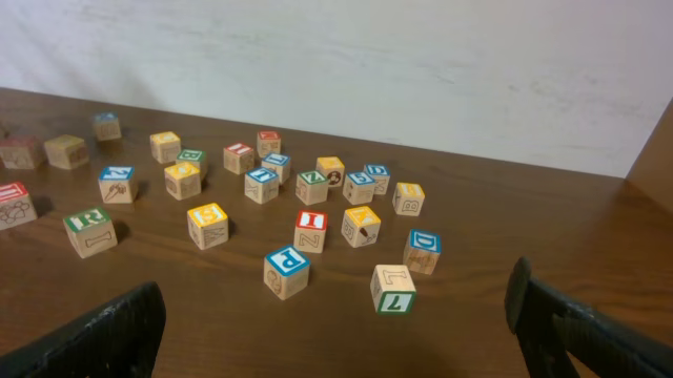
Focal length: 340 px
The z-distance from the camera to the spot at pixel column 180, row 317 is 10.6 inches.
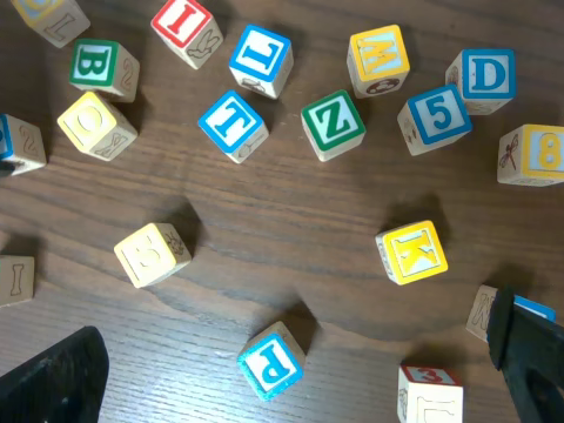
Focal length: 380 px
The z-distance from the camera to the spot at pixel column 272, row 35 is 9.1 inches.
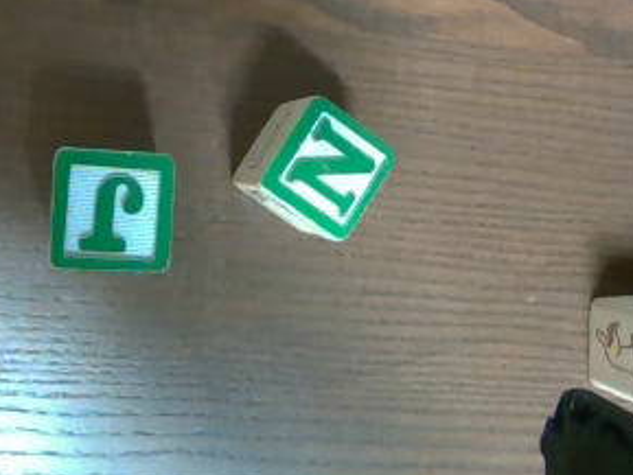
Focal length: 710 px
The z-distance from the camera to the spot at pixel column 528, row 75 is 9.6 inches.
